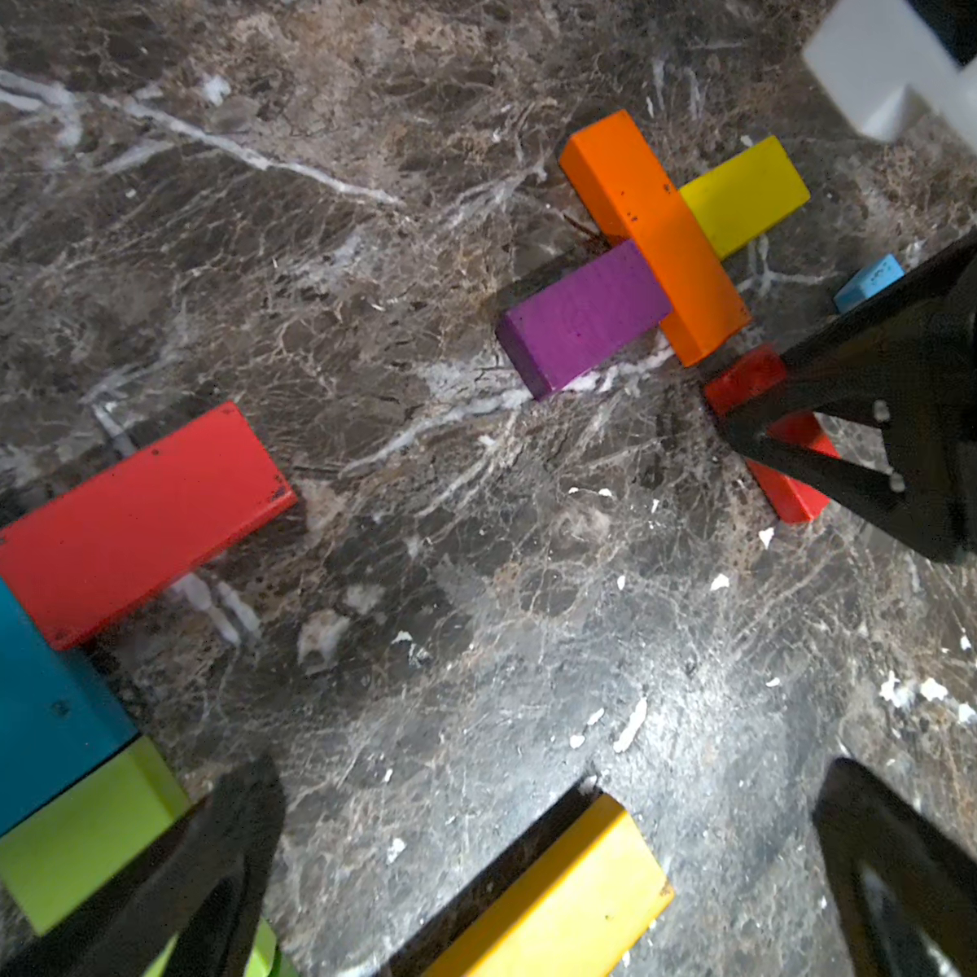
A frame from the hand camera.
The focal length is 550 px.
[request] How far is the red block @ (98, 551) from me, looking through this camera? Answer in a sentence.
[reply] Measured from the camera, the red block @ (98, 551) is 130 mm away.
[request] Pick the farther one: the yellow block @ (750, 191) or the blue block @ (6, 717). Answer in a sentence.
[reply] Comparing the yellow block @ (750, 191) with the blue block @ (6, 717), the object at greater depth is the yellow block.
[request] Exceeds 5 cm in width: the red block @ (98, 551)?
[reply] No
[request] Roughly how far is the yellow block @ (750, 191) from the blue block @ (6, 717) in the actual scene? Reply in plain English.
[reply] Straight-line distance, the yellow block @ (750, 191) to the blue block @ (6, 717): 274 mm.
